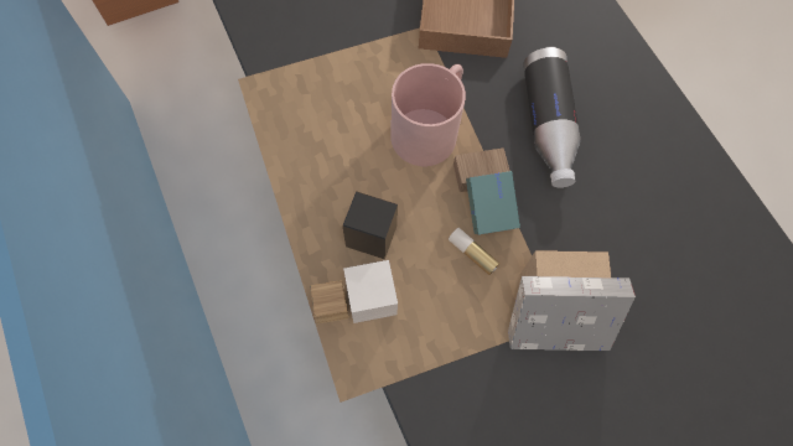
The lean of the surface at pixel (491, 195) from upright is 66°.
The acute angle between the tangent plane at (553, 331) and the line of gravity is 23°.
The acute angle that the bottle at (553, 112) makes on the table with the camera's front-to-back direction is 5°.
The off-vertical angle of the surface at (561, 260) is 90°.
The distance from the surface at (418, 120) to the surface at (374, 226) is 0.210 m.
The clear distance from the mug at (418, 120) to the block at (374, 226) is 0.095 m.
